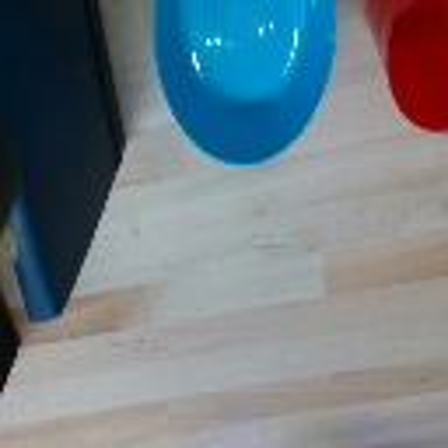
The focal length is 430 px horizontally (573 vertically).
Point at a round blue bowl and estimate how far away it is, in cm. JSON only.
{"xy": [246, 71], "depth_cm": 31.7}
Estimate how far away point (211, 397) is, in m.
0.440
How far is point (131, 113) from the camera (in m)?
0.332
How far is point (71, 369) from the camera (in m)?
0.426
